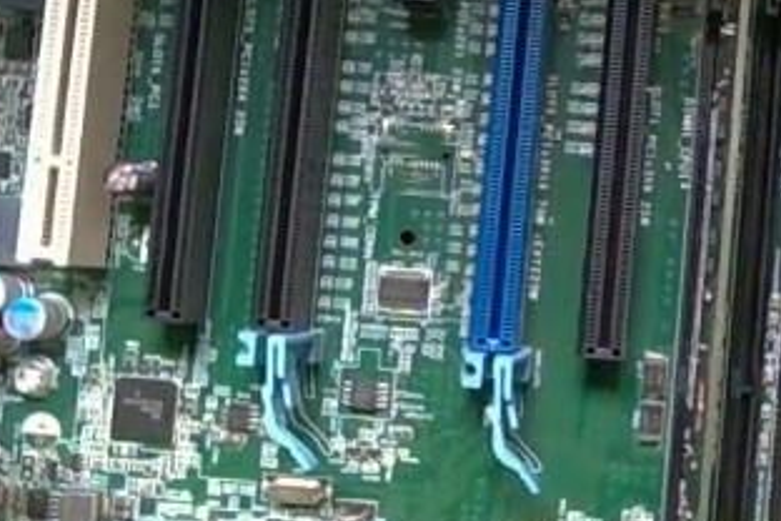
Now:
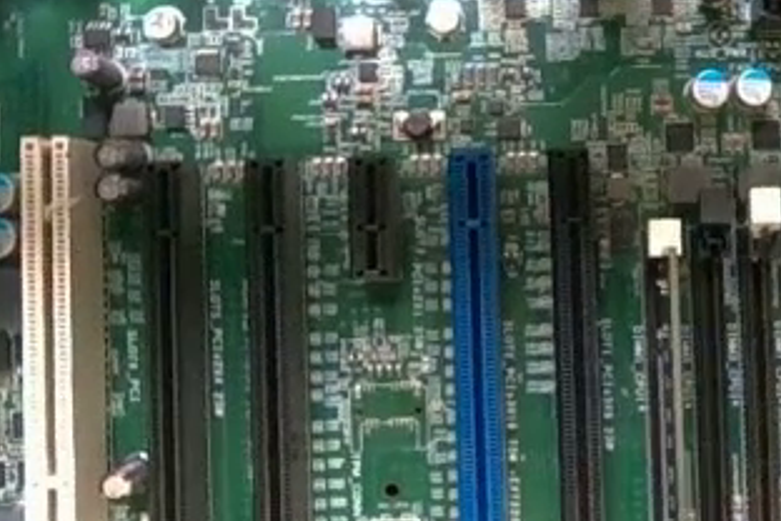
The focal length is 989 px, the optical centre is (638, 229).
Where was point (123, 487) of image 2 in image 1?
[129, 181]
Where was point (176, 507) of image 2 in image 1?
[180, 210]
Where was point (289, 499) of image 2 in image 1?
[298, 225]
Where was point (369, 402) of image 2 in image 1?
[395, 140]
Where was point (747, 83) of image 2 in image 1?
out of view
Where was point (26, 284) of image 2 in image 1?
out of view
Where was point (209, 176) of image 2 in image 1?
out of view
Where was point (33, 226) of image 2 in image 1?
out of view
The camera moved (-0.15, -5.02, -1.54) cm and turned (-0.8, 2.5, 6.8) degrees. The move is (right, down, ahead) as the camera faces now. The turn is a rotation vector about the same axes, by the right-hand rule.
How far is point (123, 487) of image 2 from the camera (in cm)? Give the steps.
Same point in image 1: (129, 181)
Lens distortion: small
Without the rotation = (129, 181) rotated by (0.8, -2.5, -6.8) degrees = (70, 231)
Disparity in y = 231 − 487 = -256 px
Pixels from centre = 231 − 229 = 2 px
Depth = (focal length × move down − pixels from centre × move ahead) ÷ disparity = (989 × (-5.02) − 2 × (-1.54)) ÷ (-256) = (-4964.78 − (-3.08)) ÷ (-256) = -4961.7 ÷ (-256) = 19.4 cm
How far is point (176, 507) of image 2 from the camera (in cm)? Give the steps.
Same point in image 1: (180, 210)
Lens distortion: small
Without the rotation = (180, 210) rotated by (0.8, -2.5, -6.8) degrees = (127, 254)
Disparity in y = 254 − 507 = -253 px
Pixels from centre = 254 − 229 = 25 px
Depth = (focal length × move down − pixels from centre × move ahead) ÷ disparity = (989 × (-5.02) − 25 × (-1.54)) ÷ (-253) = (-4964.78 − (-38.5)) ÷ (-253) = -4926.28 ÷ (-253) = 19.5 cm
